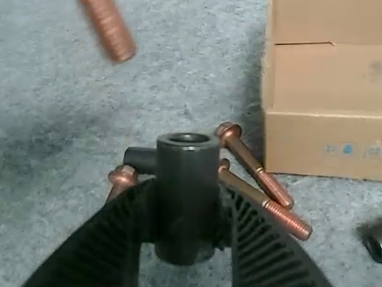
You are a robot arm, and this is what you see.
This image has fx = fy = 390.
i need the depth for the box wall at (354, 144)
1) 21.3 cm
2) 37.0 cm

1

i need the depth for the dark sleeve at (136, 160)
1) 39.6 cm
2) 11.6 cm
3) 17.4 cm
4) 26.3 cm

4

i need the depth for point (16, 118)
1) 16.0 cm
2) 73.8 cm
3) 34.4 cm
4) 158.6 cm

3

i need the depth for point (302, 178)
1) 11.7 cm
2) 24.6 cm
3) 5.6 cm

2

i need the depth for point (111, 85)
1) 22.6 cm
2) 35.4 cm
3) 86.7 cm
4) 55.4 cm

2

